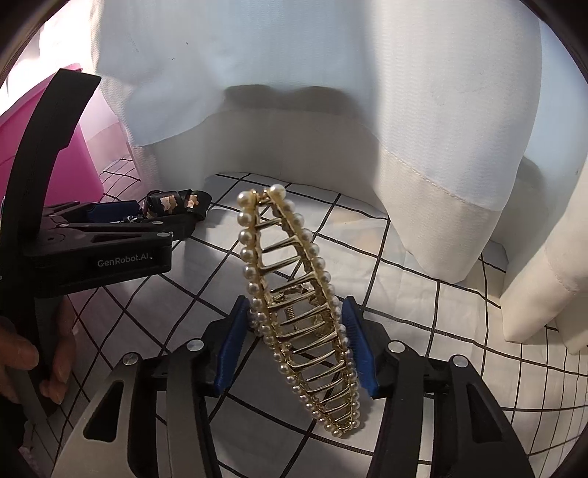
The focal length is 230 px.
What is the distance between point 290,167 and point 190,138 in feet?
0.306

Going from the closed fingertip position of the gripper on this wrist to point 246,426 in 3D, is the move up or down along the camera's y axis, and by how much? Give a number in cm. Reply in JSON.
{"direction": "down", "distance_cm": 6.7}

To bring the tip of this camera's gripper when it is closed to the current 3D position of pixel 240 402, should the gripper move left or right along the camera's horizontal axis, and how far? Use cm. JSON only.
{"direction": "left", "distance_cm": 3.4}

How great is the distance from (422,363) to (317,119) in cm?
17.6

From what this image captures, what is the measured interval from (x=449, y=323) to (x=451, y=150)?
0.122m

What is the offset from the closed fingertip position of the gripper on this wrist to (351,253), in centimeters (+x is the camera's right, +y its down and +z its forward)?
(4.4, -3.4, 5.0)

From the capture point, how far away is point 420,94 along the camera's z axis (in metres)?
0.086

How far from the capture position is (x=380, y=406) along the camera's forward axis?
10.8 centimetres

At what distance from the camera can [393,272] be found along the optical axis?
0.168 metres

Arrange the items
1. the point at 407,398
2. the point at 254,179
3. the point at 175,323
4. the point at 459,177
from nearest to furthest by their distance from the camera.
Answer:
the point at 407,398 → the point at 459,177 → the point at 175,323 → the point at 254,179

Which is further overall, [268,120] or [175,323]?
[268,120]

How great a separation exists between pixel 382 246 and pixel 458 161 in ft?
0.344

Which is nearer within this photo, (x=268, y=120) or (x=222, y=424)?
(x=222, y=424)

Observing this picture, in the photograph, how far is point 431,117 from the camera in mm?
88

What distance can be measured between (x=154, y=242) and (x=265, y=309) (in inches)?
2.97

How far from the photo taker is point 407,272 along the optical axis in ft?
0.546

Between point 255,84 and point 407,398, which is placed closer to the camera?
point 407,398

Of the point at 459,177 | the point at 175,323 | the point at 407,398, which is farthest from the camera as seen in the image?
the point at 175,323

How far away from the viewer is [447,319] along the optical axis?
13.8 cm

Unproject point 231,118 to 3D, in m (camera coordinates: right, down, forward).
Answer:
(-0.060, -0.123, 0.179)

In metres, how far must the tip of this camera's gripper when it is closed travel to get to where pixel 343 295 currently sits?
0.044

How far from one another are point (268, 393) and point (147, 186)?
216mm

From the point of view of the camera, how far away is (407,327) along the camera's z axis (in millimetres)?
138

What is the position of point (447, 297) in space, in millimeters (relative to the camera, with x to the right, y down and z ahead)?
(123, 37, 150)

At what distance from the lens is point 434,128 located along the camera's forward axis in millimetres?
90

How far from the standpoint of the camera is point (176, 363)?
66 mm

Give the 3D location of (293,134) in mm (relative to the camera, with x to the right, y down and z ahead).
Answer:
(-2, -100, 176)
